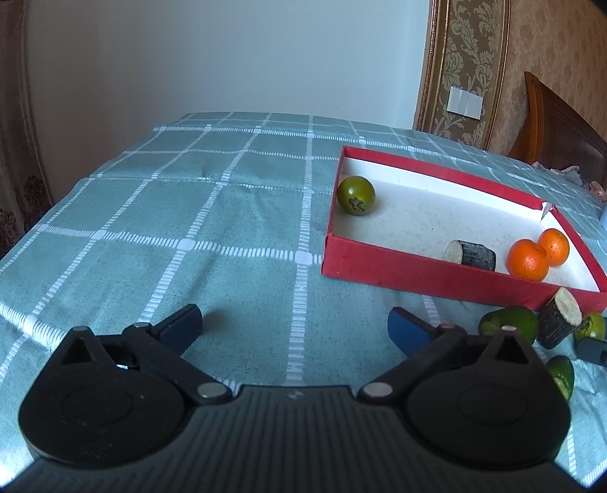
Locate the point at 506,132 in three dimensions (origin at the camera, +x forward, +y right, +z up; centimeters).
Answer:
(92.9, 94.1, 48.0)

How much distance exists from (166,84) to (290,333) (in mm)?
779

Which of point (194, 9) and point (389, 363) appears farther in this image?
point (194, 9)

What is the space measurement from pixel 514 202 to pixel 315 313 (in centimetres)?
32.4

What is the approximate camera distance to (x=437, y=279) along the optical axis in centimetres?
16.7

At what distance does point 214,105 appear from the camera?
0.717 meters

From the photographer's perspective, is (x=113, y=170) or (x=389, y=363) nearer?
(x=389, y=363)

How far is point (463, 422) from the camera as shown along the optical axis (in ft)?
0.141

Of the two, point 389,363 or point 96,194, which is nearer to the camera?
point 389,363

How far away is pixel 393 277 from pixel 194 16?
802 mm

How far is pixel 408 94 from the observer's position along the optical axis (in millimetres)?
763

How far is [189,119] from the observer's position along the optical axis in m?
0.546

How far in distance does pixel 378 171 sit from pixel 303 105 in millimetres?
557

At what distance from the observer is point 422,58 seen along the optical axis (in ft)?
2.179

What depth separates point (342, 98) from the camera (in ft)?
2.545

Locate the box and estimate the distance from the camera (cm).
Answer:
(417, 266), 16.4 cm

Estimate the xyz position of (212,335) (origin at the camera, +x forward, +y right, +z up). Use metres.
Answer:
(0.147, -0.046, -0.053)

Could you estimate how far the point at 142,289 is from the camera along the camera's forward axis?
0.165 metres
